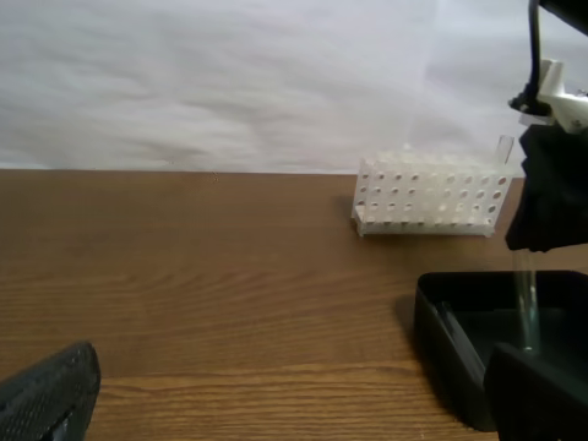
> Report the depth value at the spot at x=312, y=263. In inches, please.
16.9
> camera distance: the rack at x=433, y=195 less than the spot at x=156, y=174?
yes
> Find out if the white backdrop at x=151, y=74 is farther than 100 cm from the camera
no
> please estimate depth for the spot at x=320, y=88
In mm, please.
581
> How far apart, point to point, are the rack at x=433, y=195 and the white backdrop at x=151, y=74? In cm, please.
40.6
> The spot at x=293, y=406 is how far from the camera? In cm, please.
27.7
